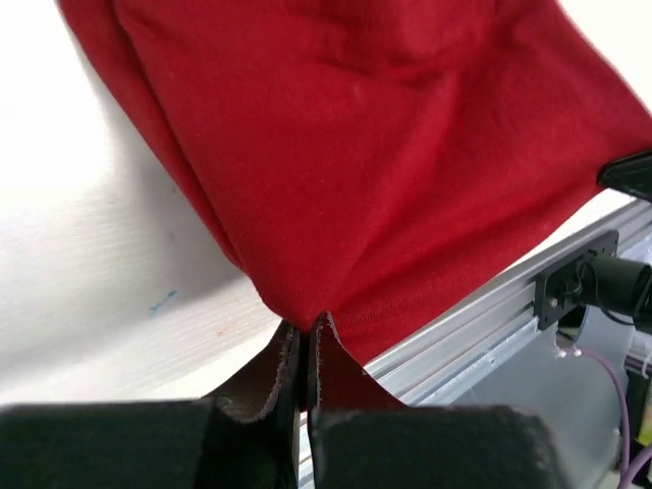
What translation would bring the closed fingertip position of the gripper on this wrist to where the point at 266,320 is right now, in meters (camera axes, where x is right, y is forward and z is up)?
(-0.030, 0.078, -0.017)

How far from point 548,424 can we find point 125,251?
1.941ft

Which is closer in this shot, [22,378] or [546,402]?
[22,378]

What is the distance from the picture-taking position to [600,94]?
0.220 meters

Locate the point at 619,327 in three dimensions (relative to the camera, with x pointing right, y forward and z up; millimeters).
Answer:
(479, 654, -133)

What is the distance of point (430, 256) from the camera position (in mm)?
192

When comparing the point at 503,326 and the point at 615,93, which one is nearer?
the point at 615,93

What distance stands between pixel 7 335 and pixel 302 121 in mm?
148

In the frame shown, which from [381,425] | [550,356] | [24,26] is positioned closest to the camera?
[381,425]

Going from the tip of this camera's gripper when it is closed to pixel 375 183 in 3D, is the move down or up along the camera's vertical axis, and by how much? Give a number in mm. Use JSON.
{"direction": "up", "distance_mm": 54}

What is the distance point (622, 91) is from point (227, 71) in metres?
0.212

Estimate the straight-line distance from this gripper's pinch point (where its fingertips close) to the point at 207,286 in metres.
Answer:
0.076

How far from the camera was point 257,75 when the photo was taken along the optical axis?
0.169m

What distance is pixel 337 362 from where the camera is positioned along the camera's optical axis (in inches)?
3.66

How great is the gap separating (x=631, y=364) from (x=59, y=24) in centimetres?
94.0

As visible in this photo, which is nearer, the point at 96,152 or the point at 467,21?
the point at 96,152

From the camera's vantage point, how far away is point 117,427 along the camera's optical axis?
0.105 feet

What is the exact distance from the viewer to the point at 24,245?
15.1cm

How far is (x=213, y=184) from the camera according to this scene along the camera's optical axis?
161mm

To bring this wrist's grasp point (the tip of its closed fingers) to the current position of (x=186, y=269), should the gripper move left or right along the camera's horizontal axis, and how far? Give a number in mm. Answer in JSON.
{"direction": "left", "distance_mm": 63}

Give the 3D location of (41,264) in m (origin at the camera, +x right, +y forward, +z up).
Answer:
(-0.116, 0.156, -0.007)

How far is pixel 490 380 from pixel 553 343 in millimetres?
139

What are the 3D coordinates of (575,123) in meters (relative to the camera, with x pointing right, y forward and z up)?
(0.136, 0.221, 0.070)

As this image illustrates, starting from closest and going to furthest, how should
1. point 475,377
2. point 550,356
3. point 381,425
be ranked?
point 381,425 → point 475,377 → point 550,356

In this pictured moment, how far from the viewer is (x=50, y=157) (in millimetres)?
150

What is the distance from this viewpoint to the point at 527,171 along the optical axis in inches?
8.45

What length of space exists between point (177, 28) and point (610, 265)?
48.1 centimetres
